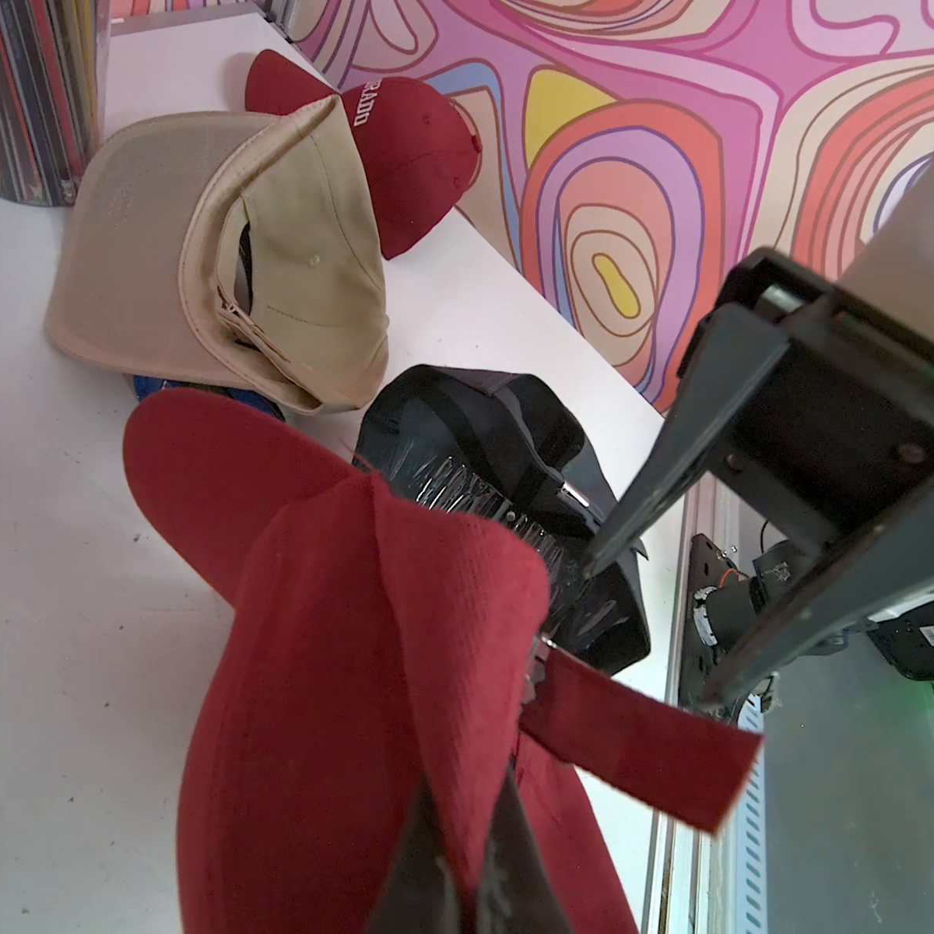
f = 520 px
1. In this camera frame, is the beige cap at [229, 266] above or below where the gripper is pointing, i.e. should it move up or down?
Up
2. In which lateral direction, left or right, does the beige cap at [229, 266] sit relative to the gripper?
Left
3. How far ahead of the fingertips is the beige cap at [229, 266], measured along the gripper's pointing direction? Round it.
~29 cm
